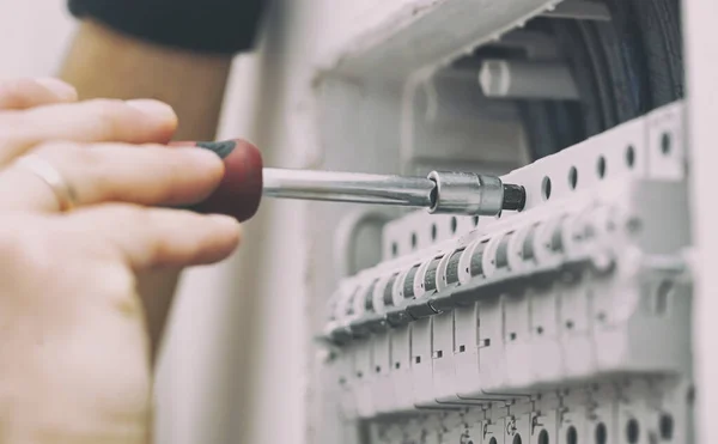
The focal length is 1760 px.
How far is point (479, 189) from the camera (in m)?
0.58
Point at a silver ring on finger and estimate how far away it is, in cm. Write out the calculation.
Location: (50, 180)
Edges: (26, 154), (74, 206)
Apparent span = √((74 − 26)² + (206 − 154)²) = 71 px
True span ≈ 2.0 cm
Distance = focal length × true span ÷ apparent span = 1760 × 2.0 ÷ 71 = 49.6 cm
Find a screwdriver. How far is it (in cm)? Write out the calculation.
Location: (352, 187)
Edges: (172, 144), (524, 199)
Apparent span = √((524 − 172)² + (199 − 144)²) = 356 px
True span ≈ 11.6 cm
Distance = focal length × true span ÷ apparent span = 1760 × 11.6 ÷ 356 = 57.3 cm
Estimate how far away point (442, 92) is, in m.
0.71
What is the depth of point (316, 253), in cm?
71.7
